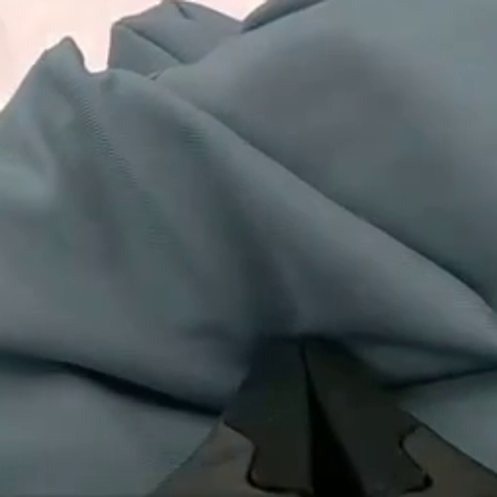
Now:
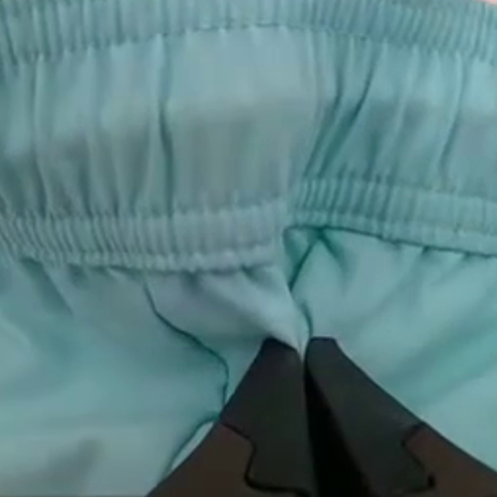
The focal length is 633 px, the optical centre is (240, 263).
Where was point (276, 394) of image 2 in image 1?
on the gripper
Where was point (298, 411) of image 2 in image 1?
on the gripper
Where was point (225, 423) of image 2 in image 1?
on the gripper
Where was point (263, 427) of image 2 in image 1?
on the gripper
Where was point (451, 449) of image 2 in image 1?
on the gripper
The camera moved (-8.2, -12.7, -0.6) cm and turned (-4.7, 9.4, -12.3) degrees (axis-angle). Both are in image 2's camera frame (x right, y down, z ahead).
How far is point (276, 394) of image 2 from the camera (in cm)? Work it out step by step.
Same point in image 1: it moves with the camera, so can't triangulate
Depth by eye ≈ 8.1 cm
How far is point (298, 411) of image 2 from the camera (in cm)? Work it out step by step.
Same point in image 1: it moves with the camera, so can't triangulate
Depth by eye ≈ 7.6 cm
